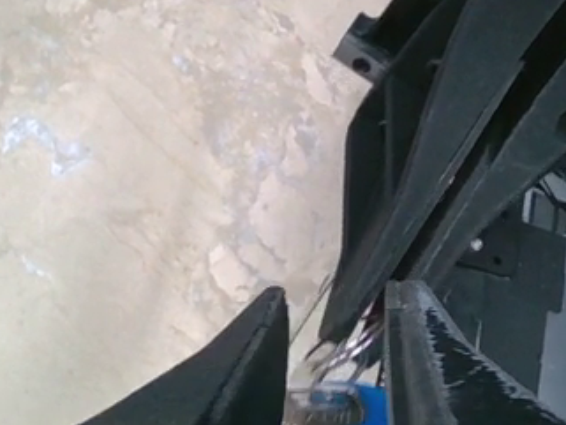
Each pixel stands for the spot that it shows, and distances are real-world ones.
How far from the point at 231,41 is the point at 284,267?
193 mm

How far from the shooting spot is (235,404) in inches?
3.65

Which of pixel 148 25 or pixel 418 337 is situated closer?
pixel 418 337

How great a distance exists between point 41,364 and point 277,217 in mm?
179

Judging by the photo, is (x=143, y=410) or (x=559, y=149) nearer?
(x=143, y=410)

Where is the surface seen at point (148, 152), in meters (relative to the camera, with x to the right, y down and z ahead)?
(-0.093, -0.044, 0.558)

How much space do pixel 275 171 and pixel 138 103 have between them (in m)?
0.112

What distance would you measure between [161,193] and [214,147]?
0.175 feet

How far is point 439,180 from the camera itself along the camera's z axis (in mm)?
187

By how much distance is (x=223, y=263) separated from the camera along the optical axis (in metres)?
0.532

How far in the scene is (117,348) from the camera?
19.57 inches

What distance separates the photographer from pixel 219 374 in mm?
101

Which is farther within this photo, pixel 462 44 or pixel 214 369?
pixel 462 44

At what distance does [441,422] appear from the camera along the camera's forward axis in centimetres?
8.4

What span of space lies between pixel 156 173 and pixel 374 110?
1.114 feet

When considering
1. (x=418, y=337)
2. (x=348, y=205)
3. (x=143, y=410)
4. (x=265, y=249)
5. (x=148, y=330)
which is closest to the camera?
(x=143, y=410)

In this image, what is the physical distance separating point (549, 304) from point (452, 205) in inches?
15.90

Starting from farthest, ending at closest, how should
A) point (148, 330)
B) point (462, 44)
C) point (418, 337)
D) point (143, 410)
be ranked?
1. point (148, 330)
2. point (462, 44)
3. point (418, 337)
4. point (143, 410)

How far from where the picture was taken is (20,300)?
499mm

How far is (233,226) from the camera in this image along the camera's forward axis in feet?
1.789

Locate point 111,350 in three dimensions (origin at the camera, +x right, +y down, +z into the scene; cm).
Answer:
(-10.4, 8.4, 49.6)

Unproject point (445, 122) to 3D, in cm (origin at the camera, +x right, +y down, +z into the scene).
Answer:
(4.1, -2.2, 18.5)

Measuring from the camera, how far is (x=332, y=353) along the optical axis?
202mm
